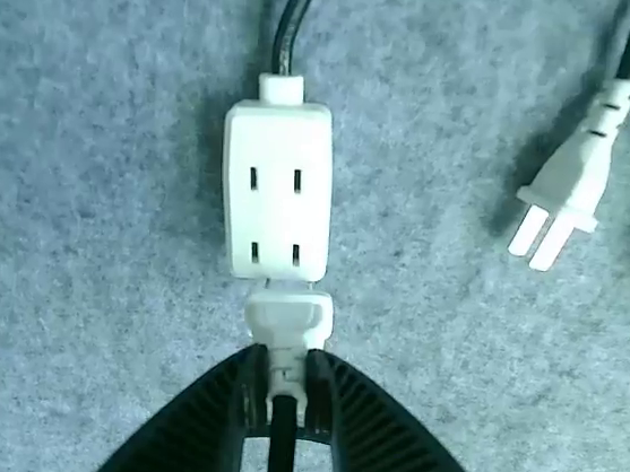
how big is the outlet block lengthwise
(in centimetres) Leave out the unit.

5.6

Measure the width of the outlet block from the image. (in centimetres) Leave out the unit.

3.0

